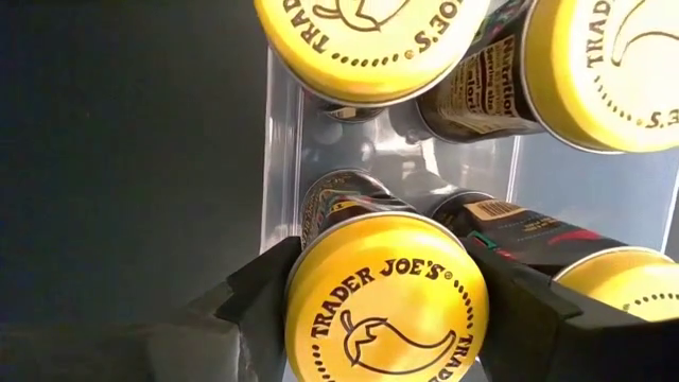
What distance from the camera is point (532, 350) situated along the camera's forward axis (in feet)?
0.22

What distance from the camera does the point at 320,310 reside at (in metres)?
0.08

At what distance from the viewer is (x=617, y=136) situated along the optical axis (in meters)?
0.08

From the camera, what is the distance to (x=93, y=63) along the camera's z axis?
0.576 feet

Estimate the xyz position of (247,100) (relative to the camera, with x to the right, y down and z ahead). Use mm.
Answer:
(-51, -49, 182)

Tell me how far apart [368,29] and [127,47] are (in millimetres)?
164

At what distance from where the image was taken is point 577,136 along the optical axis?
0.08 metres

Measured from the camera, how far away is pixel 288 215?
192 millimetres

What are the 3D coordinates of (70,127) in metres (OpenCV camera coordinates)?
(-0.146, -0.035, 0.180)

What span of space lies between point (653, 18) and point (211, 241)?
0.20 metres

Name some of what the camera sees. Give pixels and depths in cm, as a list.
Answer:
- yellow-lidded jar (384, 308): 7.7 cm

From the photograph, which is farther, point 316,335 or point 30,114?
point 30,114

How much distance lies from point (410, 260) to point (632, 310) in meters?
0.06

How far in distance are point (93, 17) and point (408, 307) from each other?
0.674ft

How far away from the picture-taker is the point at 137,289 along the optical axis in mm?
196

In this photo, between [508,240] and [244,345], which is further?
[508,240]

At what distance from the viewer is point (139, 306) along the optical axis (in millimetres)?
198

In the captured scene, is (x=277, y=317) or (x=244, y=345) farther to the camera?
(x=277, y=317)
